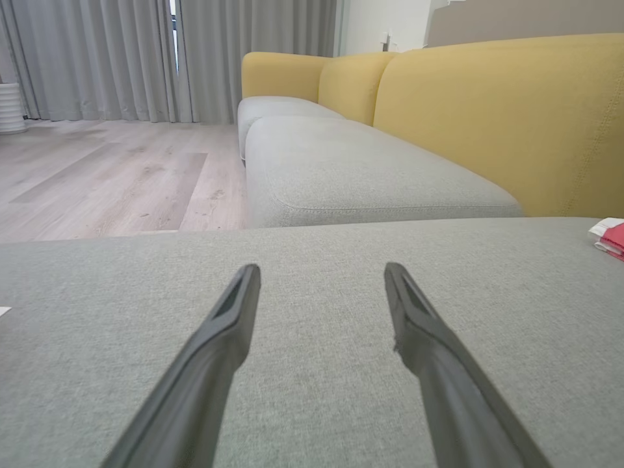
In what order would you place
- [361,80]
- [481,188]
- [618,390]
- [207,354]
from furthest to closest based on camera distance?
[361,80] → [481,188] → [618,390] → [207,354]

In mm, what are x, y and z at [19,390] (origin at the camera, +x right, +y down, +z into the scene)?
(-159, 85, 166)

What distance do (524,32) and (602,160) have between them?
2.503 feet

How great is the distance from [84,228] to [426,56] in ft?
4.603

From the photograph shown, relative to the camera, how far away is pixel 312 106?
199.2 cm

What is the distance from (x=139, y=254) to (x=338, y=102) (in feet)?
6.712

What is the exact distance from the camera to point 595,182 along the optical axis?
0.611 m

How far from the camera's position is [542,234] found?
398 millimetres

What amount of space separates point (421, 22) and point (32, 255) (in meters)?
2.036

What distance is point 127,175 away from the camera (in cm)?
170.3

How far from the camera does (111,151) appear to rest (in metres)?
2.154

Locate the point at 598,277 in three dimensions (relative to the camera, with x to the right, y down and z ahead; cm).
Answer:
(28.7, 4.3, 29.9)

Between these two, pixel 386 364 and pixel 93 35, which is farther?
pixel 93 35

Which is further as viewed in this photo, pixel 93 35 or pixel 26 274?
pixel 93 35

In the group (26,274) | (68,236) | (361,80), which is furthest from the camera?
(361,80)

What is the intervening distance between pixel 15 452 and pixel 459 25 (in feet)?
6.082

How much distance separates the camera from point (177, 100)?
3296 mm

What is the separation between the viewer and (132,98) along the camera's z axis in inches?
126.31

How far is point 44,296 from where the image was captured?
0.240 meters

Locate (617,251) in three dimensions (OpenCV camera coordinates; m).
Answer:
(0.356, 0.020, 0.348)

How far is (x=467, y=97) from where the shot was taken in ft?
3.013

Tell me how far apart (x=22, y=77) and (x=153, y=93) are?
1151mm

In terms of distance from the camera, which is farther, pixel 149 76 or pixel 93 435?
pixel 149 76
